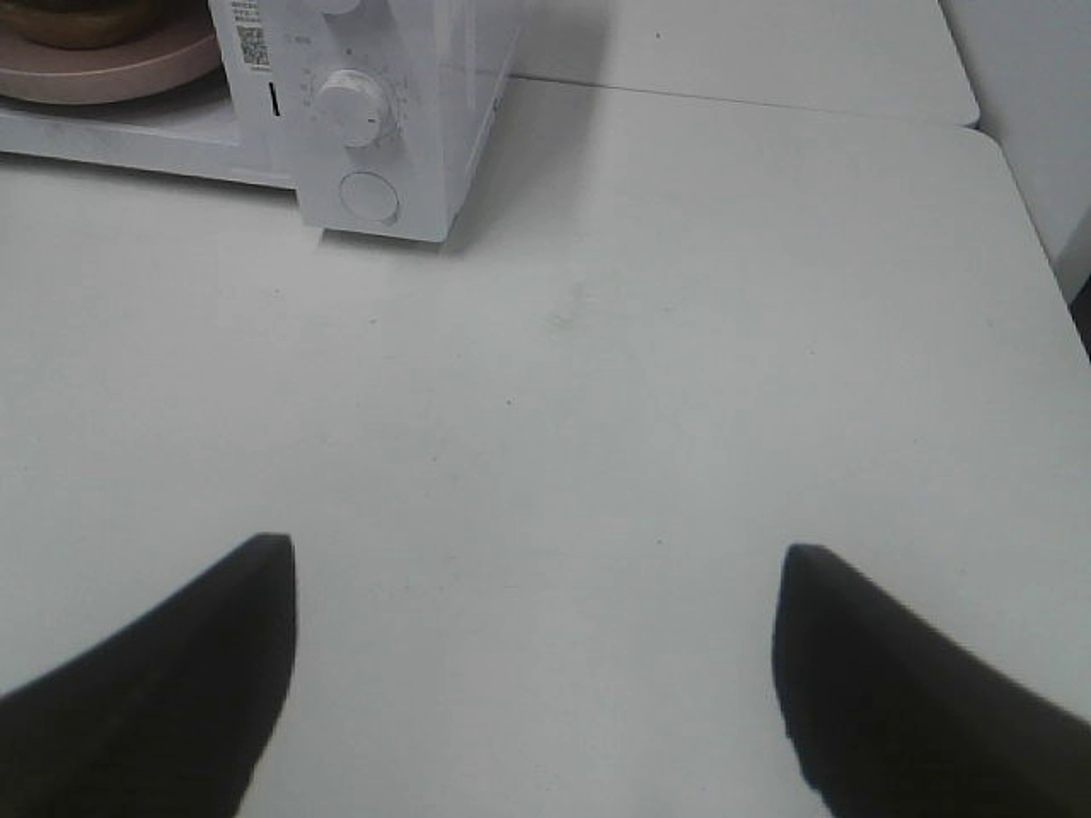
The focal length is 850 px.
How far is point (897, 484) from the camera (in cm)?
43.2
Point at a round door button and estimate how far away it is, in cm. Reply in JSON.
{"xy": [369, 196], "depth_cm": 51.2}
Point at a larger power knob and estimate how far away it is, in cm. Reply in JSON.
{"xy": [353, 103], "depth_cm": 45.1}
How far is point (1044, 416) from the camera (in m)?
0.468
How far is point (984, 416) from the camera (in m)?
0.466
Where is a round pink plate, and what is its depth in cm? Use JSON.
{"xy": [176, 51], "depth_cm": 55.2}
